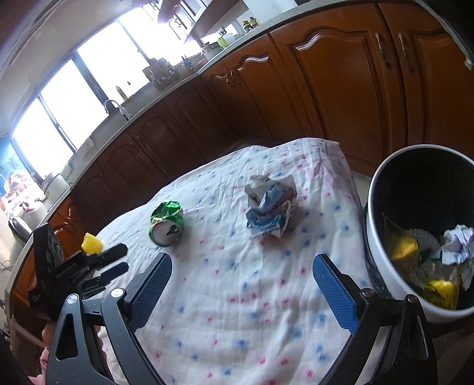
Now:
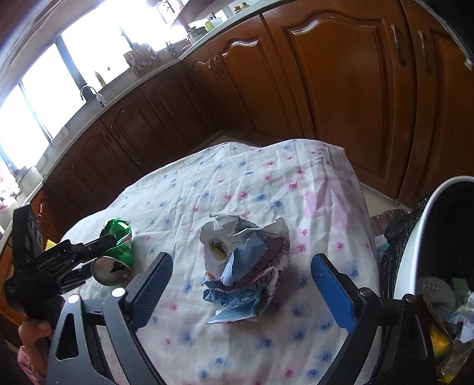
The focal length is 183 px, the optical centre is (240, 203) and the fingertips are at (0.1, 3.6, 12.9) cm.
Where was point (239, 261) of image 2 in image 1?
[268, 198]
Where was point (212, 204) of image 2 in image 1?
[247, 182]
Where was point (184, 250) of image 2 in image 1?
[228, 212]
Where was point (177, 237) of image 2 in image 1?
[222, 206]
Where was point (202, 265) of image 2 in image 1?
[243, 217]
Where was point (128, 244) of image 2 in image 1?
[181, 215]
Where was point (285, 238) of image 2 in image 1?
[294, 190]
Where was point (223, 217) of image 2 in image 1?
[257, 180]
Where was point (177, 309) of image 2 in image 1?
[224, 248]
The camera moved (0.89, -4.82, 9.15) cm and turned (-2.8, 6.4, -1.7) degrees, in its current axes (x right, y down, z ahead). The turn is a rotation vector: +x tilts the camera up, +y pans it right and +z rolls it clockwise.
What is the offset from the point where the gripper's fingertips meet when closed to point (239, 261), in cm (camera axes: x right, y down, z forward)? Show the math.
Same point in image 1: (268, 198)
Lens distortion: small
Without the rotation = (268, 198) rotated by (2.8, -6.4, 1.7) degrees = (248, 190)
Shift in y = 190 − 261 = -71 px
Pixels from centre = 190 − 203 = -13 px
Depth = (focal length × move down − pixels from centre × move ahead) / shift = (183 × (-4.82) − (-13) × 9.15) / (-71) = (-882.06 − (-118.95)) / (-71) = -763.11 / (-71) = 10.7 cm
Right of the camera = (x − centre x) × depth / focal length = (239 − 240) × 10.7 / 183 = -0.1 cm
Down from the camera = (y − centre y) × depth / focal length = (261 − 203) × 10.7 / 183 = 3.4 cm
From the fingertips = (right, down, depth) − fingertips = (-0.1, 3.4, 10.7) − (0.1, 3.6, 12.9) = (-0.2, -0.2, -2.2) cm
Would the fingertips close on that exact spot? yes
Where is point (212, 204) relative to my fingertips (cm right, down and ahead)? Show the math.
Same point in image 1: (247, 182)
Lens distortion: small
Without the rotation = (247, 182) rotated by (2.8, -6.4, 1.7) degrees = (227, 173)
Shift in y = 173 − 204 = -31 px
Pixels from centre = 173 − 203 = -30 px
Depth = (focal length × move down − pixels from centre × move ahead) / shift = (183 × (-4.82) − (-30) × 9.15) / (-31) = (-882.06 − (-274.5)) / (-31) = -607.56 / (-31) = 19.6 cm
Right of the camera = (x − centre x) × depth / focal length = (212 − 240) × 19.6 / 183 = -3.0 cm
Down from the camera = (y − centre y) × depth / focal length = (204 − 203) × 19.6 / 183 = 0.1 cm
From the fingertips = (right, down, depth) − fingertips = (-3.0, 0.1, 19.6) − (0.1, 3.6, 12.9) = (-3.1, -3.5, 6.7) cm
Would the fingertips close on that exact spot? no
